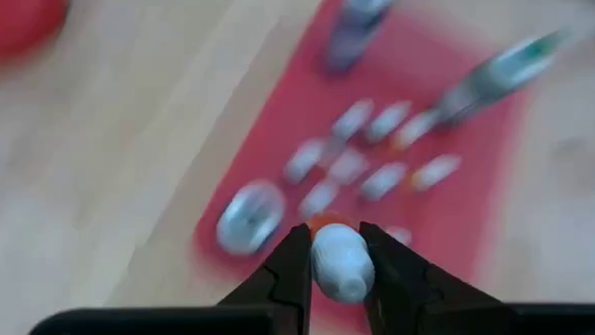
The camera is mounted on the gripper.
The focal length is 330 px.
Q1. Depth estimate for the tiny white bottle at (x=340, y=263), please. Give it in inches.
A1. 3.1 inches

Q2. Give me the direct distance from the tiny white bottle at (x=340, y=263) to the surface at (x=96, y=228). Give it in inches.
A2. 8.6 inches

Q3. Not the pixel distance, the real one: how far is the surface at (x=482, y=74) from the surface at (x=122, y=286), in inches?
A3. 12.6 inches

Q4. What depth does the camera see the surface at (x=96, y=228) at, in inches?
A4. 9.1 inches

Q5. From the camera's point of view, is the surface at (x=122, y=286) or the surface at (x=482, y=74) farther away?
A5. the surface at (x=482, y=74)

Q6. Guess how far the surface at (x=583, y=213) is from the lens. Give it in inches.
A6. 12.7 inches

Q7. Could you estimate how far the surface at (x=337, y=133) is from the camera, in inches?
A7. 11.3 inches

Q8. I'm trying to figure out if the surface at (x=97, y=304) or the surface at (x=95, y=54) is closer to the camera. Which?
A8. the surface at (x=97, y=304)

